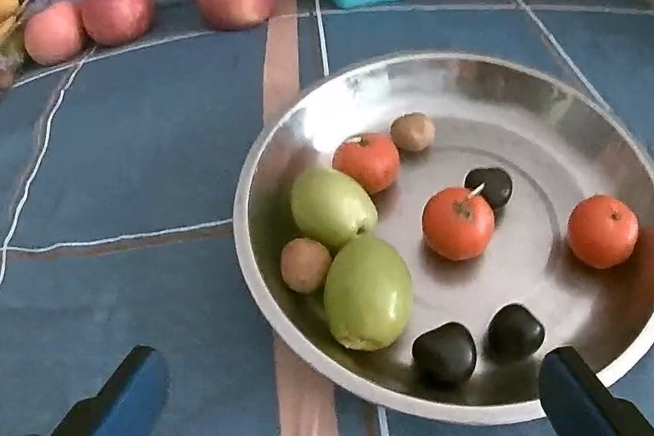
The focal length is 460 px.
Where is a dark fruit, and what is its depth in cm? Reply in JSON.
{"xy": [446, 353], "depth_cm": 18.3}
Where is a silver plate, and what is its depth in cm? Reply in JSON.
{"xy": [495, 111], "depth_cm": 29.0}
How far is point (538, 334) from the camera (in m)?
0.19
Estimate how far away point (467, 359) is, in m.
0.18
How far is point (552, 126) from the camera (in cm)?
27.2
